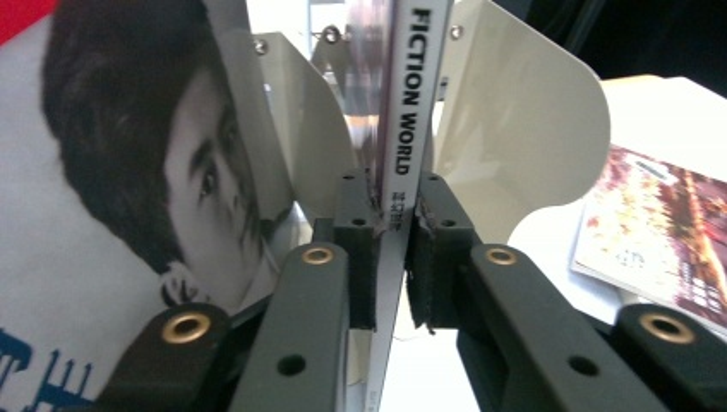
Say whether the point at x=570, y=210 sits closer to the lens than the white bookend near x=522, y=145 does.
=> No
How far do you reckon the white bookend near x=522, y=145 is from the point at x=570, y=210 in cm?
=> Approx. 16.6 cm
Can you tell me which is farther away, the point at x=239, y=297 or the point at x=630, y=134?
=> The point at x=630, y=134
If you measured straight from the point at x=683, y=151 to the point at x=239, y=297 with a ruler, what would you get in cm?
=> Approx. 51.4 cm
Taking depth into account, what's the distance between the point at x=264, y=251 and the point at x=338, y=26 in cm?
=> Approx. 14.9 cm
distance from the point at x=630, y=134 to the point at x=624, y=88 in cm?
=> Approx. 12.9 cm
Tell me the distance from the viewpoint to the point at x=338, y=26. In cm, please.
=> Approx. 23.7 cm
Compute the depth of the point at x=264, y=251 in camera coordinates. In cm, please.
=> Approx. 21.8 cm
